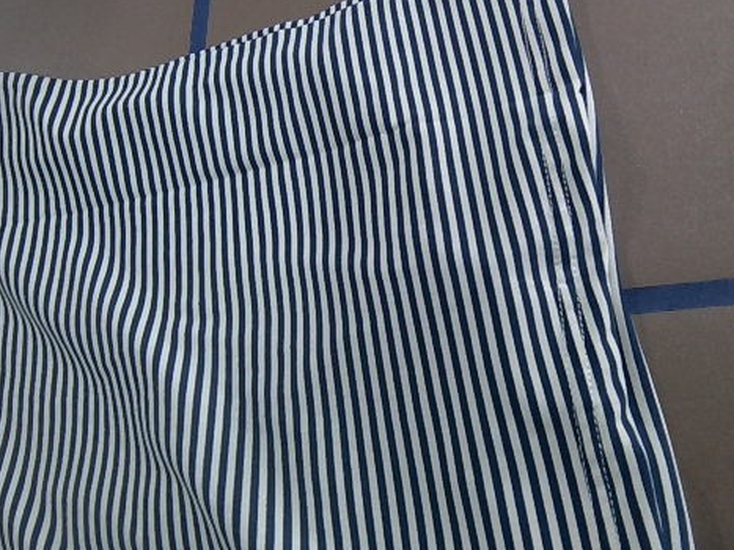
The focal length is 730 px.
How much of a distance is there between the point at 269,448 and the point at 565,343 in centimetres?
12.3

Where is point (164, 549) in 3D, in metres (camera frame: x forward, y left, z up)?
(0.291, 0.079, -0.108)

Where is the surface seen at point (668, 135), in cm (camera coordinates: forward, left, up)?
(27.8, -11.8, 5.5)

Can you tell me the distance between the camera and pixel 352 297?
0.297 metres

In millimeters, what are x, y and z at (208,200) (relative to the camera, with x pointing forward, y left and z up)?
(341, 73, 35)

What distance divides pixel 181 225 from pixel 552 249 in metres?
0.172

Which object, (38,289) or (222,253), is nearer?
(222,253)

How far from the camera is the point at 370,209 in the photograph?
0.305 meters

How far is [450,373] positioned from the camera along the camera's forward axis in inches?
10.73

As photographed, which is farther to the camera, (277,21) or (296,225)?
(277,21)

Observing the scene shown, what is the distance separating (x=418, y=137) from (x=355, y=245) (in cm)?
5.3

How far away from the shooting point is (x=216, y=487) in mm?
288

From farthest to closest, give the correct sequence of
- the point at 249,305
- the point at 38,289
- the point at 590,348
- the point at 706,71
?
the point at 38,289 > the point at 249,305 > the point at 706,71 > the point at 590,348

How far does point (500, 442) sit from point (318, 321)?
0.299 ft

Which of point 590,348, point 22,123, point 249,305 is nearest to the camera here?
point 590,348

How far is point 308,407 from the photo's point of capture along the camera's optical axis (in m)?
0.292

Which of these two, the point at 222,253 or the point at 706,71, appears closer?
the point at 706,71

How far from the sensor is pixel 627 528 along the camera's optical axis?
236 mm

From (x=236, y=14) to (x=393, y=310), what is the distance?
196 millimetres

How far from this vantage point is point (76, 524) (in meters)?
0.313

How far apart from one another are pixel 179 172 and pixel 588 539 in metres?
0.241

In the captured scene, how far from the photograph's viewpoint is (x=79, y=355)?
1.120 feet

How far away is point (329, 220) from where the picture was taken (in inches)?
12.40
